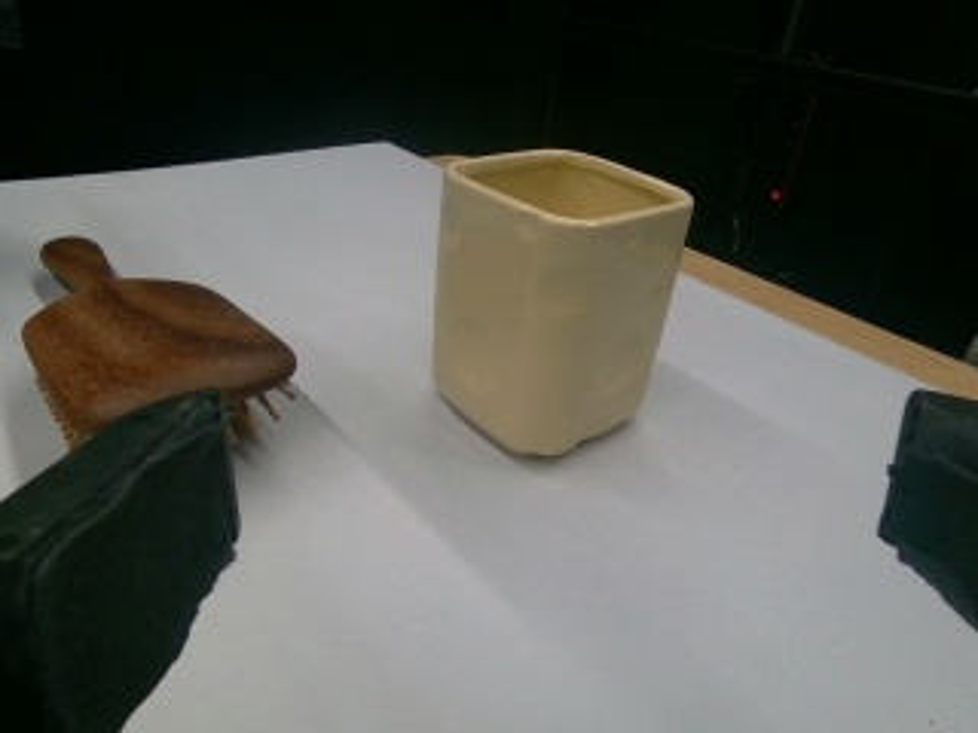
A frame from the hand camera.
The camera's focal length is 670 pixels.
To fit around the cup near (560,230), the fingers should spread 9.7 centimeters.
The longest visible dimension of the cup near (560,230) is 13.8 centimeters.
